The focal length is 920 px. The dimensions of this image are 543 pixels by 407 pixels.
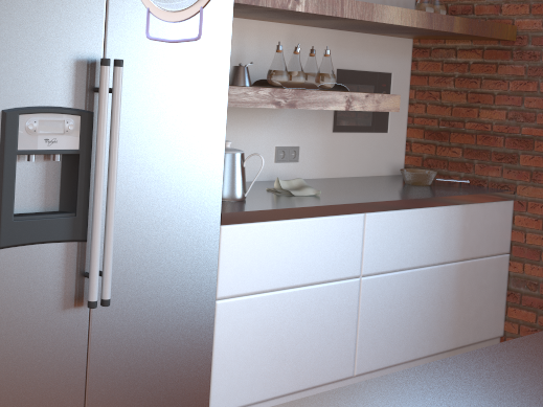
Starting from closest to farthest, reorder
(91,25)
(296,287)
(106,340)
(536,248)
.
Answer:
(91,25) → (106,340) → (296,287) → (536,248)

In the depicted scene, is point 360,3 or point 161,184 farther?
point 360,3

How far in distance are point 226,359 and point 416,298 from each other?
1151 mm

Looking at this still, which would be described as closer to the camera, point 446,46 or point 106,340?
point 106,340

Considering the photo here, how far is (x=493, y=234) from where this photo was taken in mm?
4640

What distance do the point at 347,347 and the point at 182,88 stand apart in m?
1.44

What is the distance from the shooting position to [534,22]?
4.59 m

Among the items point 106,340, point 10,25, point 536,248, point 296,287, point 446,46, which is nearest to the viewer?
point 10,25

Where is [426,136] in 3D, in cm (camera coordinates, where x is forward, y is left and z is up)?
(511, -86, 37)

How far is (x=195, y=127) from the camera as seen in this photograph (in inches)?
126

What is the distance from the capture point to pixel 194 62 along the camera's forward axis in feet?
10.4

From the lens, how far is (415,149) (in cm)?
517

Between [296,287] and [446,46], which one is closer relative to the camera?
[296,287]

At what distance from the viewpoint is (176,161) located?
10.4 feet

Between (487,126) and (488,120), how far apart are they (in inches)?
1.3

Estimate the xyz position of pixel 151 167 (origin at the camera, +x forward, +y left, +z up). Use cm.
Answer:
(310, 40, 12)

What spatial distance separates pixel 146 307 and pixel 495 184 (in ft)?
7.65

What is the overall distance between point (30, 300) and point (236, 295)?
2.84 feet

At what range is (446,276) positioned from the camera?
4402 mm

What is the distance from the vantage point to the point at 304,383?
12.5 feet

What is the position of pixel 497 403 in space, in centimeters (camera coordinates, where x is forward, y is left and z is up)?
(141, -34, -30)

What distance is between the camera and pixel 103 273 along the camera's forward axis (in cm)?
297

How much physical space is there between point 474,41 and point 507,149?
0.60 m
